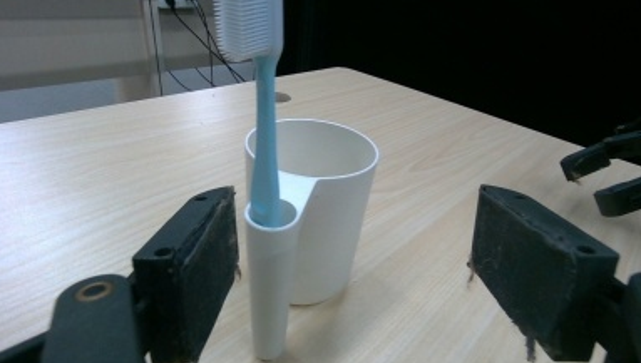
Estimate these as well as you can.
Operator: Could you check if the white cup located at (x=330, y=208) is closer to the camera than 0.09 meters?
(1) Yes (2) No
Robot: 2
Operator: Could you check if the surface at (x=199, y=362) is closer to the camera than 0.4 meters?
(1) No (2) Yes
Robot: 2
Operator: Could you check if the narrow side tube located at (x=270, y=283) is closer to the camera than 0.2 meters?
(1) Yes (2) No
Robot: 1
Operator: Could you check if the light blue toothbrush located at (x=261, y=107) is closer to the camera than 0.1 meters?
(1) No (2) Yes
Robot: 1
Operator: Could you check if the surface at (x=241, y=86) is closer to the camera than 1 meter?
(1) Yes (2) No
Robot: 1
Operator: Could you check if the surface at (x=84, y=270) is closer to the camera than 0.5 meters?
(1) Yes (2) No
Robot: 1
